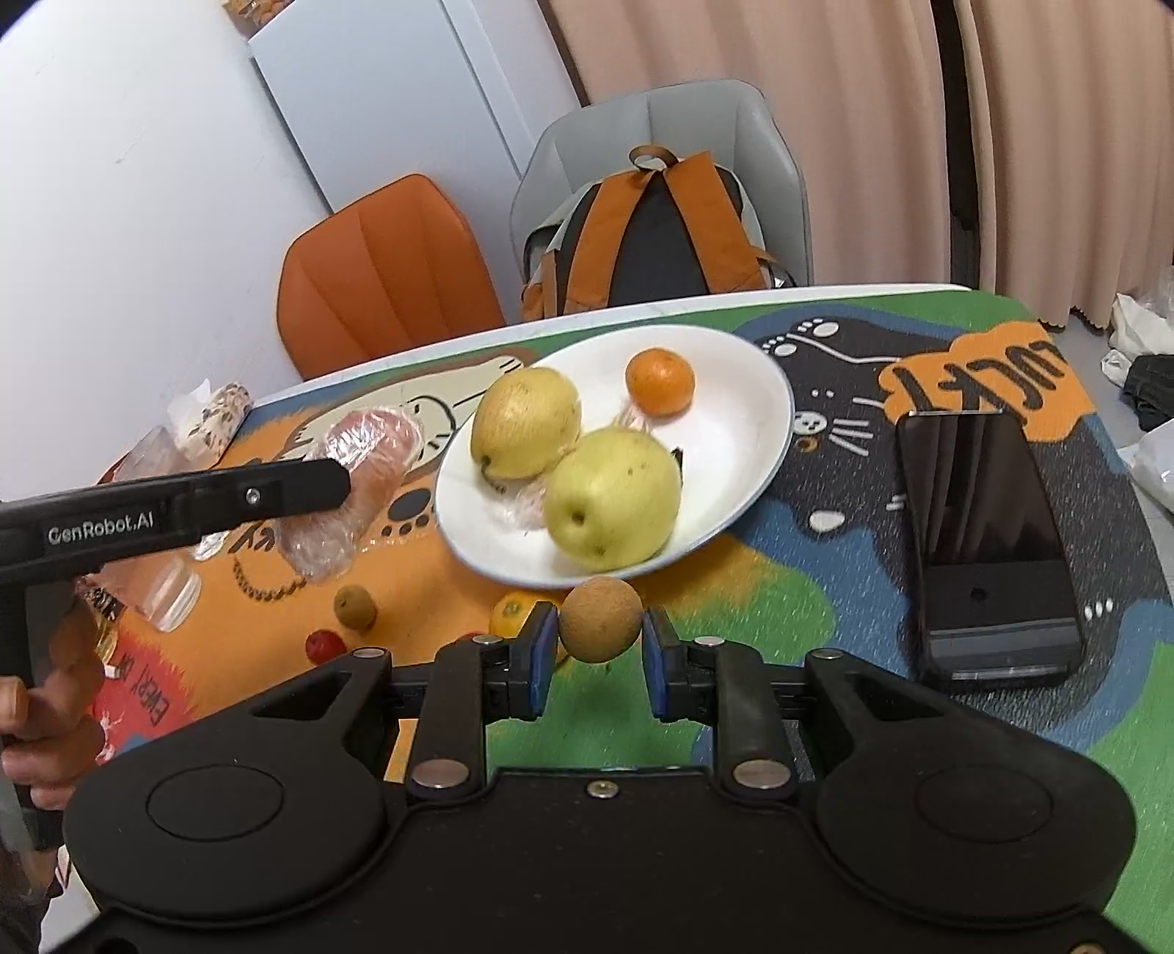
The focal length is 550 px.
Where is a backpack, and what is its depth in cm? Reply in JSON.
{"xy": [654, 228], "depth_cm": 66.3}
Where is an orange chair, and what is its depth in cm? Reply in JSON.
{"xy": [382, 272], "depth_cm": 104.6}
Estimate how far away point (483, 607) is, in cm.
29.0
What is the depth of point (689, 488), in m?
0.294
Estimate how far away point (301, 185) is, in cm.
102.2
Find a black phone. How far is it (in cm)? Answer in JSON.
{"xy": [984, 551], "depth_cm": 19.9}
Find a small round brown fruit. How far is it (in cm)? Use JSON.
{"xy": [600, 618], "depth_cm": 13.4}
